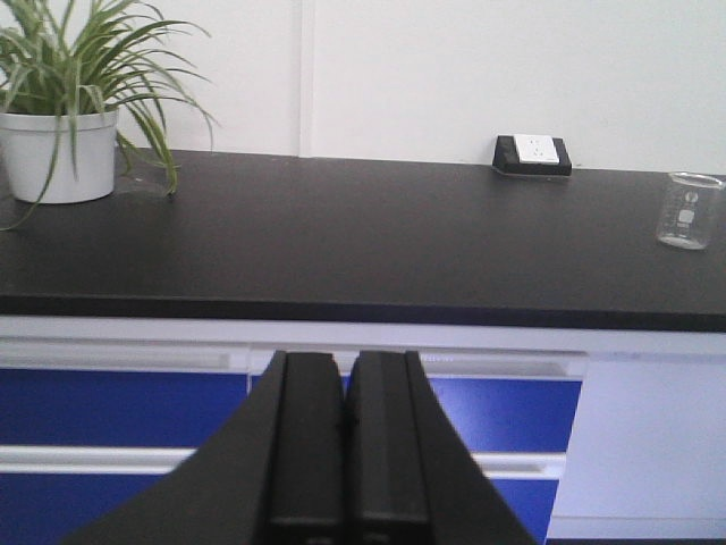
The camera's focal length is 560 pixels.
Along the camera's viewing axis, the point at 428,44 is 117.5 cm out.
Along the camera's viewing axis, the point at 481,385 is 65.5 cm out.
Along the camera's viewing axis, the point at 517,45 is 118.6 cm out.
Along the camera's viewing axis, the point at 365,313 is 59.0 cm out.
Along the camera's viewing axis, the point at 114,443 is 64.9 cm out.
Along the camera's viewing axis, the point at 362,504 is 7.4 cm out.
